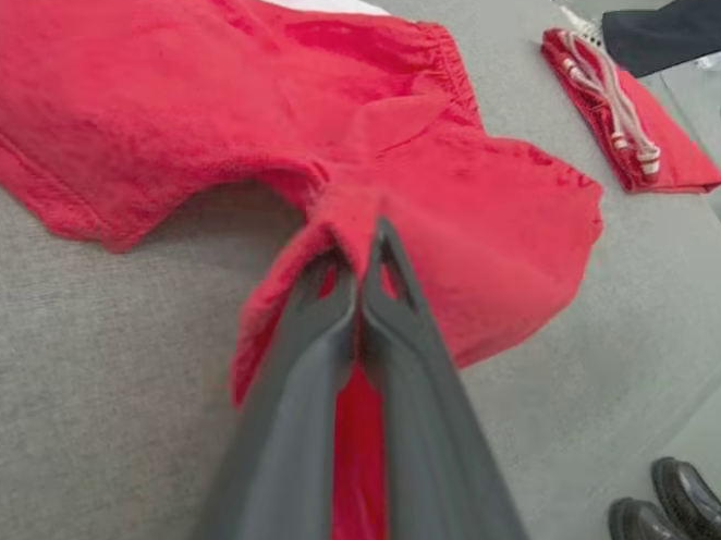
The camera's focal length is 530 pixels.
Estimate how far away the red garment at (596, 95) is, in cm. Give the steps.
True span ≈ 19.0 cm
Edges: (544, 38), (682, 190)
Span in pixels = √((682 − 544)² + (190 − 38)²) = 205 px
Depth = focal length × true span ÷ span in pixels = 530 × 19.0 ÷ 205 = 49.1 cm
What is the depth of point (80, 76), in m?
0.17
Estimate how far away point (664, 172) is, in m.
0.47
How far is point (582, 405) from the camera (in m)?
0.30
